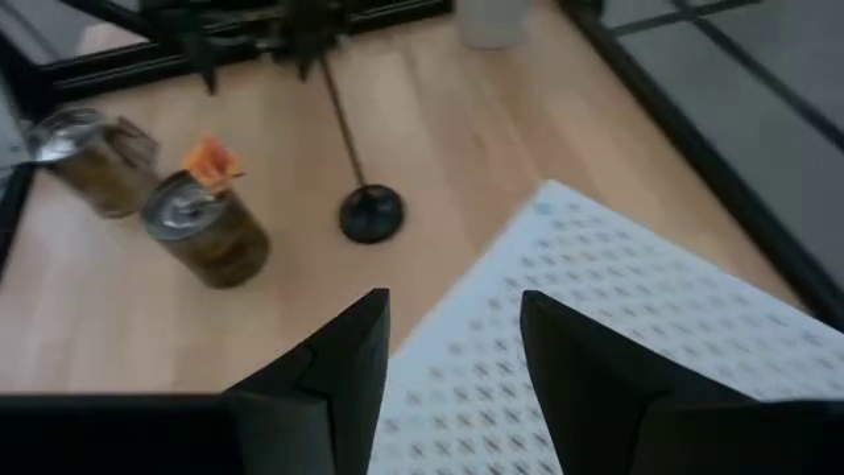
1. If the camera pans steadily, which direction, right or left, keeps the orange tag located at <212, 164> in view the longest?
left
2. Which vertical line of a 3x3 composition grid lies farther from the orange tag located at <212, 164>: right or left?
right
